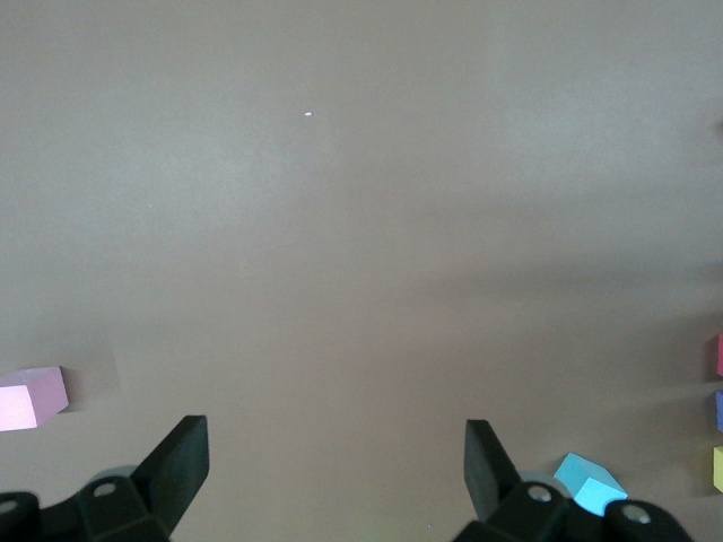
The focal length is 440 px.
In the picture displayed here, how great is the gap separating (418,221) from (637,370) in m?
0.377

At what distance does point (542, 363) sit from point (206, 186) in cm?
51.0

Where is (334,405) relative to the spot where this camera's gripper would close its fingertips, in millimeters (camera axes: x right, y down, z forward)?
(-32, 122, 455)

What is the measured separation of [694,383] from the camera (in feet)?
2.016

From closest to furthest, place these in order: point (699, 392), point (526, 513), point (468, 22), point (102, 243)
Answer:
1. point (526, 513)
2. point (468, 22)
3. point (102, 243)
4. point (699, 392)

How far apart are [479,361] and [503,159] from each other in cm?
27.2

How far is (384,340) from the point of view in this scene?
23.62 inches

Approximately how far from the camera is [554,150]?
0.551 meters

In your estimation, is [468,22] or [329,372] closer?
[468,22]

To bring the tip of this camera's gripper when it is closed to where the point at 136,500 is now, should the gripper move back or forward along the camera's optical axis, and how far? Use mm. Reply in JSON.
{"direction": "back", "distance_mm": 59}

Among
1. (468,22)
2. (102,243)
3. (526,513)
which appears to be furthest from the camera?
(102,243)

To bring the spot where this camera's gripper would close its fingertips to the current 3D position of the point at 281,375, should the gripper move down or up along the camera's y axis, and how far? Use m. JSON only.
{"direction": "down", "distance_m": 0.076}

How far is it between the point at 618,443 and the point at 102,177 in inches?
31.47

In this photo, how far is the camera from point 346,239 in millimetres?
572

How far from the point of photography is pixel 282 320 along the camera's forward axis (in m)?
0.594

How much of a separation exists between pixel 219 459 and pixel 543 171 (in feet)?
1.970

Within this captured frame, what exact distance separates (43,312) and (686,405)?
0.908 meters

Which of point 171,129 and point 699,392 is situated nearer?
point 171,129

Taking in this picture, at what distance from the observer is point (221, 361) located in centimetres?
60.5

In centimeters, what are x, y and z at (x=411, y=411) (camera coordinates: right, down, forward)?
(6.6, 19.3, 62.1)

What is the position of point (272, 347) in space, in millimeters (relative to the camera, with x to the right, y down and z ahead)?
(-127, 98, 601)

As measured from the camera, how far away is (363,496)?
2.124 feet

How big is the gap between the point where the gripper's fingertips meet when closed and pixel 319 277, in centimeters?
42.5

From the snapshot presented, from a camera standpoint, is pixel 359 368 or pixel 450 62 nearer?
pixel 450 62

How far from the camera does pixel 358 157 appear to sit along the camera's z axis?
551 mm

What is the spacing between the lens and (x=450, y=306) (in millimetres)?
590

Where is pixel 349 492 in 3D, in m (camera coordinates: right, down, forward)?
(-0.023, 0.322, 0.647)
